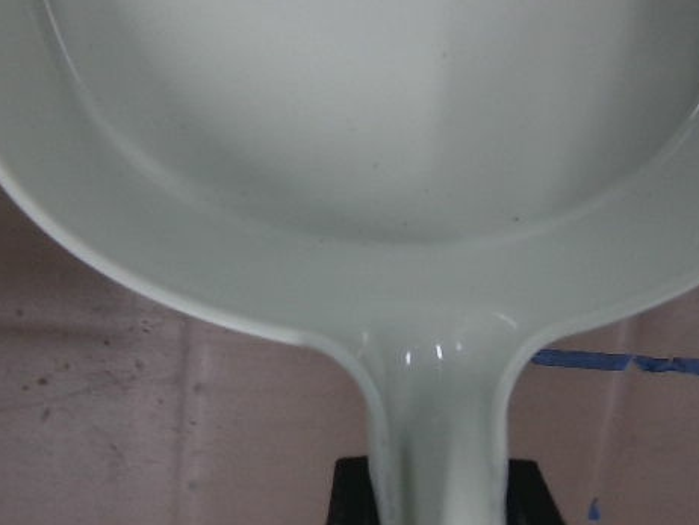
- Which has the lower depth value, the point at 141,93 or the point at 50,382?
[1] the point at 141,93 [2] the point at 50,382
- 1
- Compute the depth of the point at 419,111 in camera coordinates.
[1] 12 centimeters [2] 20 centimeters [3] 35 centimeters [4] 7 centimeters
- 2
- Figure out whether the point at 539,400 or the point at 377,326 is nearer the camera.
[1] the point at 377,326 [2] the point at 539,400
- 1
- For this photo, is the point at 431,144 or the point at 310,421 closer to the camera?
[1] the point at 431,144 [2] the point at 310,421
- 1
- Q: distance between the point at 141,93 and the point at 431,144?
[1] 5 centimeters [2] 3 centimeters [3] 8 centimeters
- 3
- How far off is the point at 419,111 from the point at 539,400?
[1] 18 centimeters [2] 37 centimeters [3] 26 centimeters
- 3
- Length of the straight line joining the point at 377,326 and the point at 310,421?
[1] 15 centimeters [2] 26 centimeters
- 2
